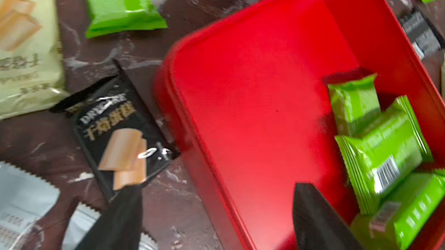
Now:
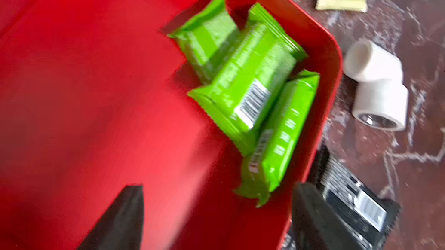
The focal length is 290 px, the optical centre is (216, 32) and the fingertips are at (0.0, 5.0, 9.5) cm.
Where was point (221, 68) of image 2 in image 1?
[368, 131]
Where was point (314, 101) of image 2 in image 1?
[443, 199]
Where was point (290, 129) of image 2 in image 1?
[421, 211]
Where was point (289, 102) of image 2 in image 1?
[423, 188]
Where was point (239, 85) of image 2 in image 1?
[379, 153]
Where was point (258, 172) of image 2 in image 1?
[385, 230]
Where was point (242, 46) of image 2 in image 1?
[388, 123]
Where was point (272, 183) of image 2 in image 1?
[402, 245]
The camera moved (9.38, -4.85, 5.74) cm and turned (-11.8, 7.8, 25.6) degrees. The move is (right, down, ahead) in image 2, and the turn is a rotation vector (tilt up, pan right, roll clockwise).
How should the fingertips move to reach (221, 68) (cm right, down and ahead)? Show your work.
Same point in image 1: (368, 131)
Lens distortion: small
Without the rotation = (368, 131) rotated by (11.8, -7.8, -25.6) degrees = (331, 6)
Disparity in x = 331 − 221 = 110 px
Pixels from centre = 331 − 216 = 115 px
Depth = (focal length × move right − pixels from centre × move ahead) / disparity = (290 × 9.38 − 115 × 5.74) / 110 = (2720.2 − 660.1) / 110 = 2060.1 / 110 = 18.7 cm
Right of the camera = (x − centre x) × depth / focal length = (221 − 216) × 18.7 / 290 = 0.3 cm
Down from the camera = (y − centre y) × depth / focal length = (68 − 32) × 18.7 / 290 = 2.3 cm
From the fingertips = (right, down, depth) − fingertips = (0.3, 2.3, 18.7) − (0.0, 5.0, 9.5) = (0.3, -2.7, 9.2) cm
Between the fingers? no
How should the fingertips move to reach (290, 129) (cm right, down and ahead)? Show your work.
Same point in image 1: (421, 211)
Lens distortion: small
Without the rotation = (421, 211) rotated by (11.8, -7.8, -25.6) degrees = (392, 48)
Disparity in x = 392 − 290 = 102 px
Pixels from centre = 392 − 216 = 176 px
Depth = (focal length × move right − pixels from centre × move ahead) / disparity = (290 × 9.38 − 176 × 5.74) / 102 = (2720.2 − 1010.24) / 102 = 1709.96 / 102 = 16.8 cm
Right of the camera ≈ 4.3 cm
Down from the camera ≈ 5.3 cm
From the fingertips = (right, down, depth) − fingertips = (4.3, 5.3, 16.8) − (0.0, 5.0, 9.5) = (4.3, 0.3, 7.3) cm
Between the fingers? no
